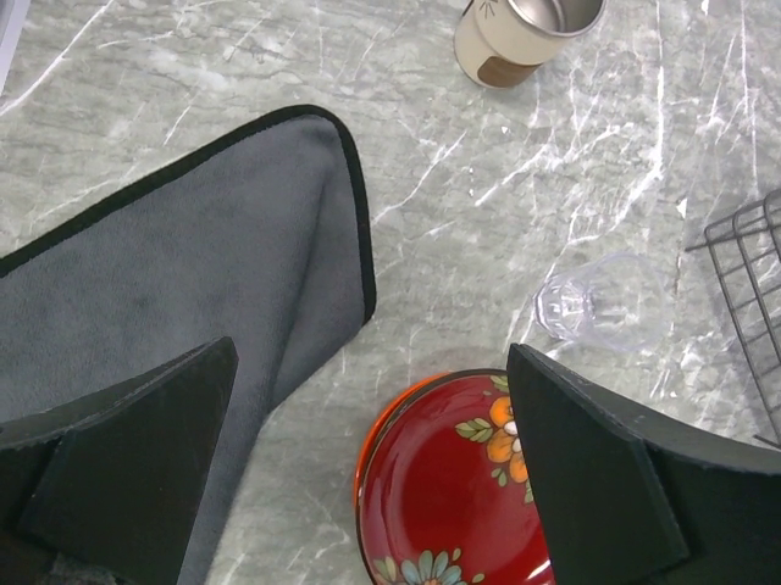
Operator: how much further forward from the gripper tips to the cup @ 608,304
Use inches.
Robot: 6.3 inches
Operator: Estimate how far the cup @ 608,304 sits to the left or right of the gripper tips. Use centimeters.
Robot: Right by 18.1 centimeters
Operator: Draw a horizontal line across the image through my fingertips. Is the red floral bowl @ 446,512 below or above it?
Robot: Below
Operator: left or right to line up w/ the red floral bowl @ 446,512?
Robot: Right
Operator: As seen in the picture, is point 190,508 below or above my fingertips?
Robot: Below
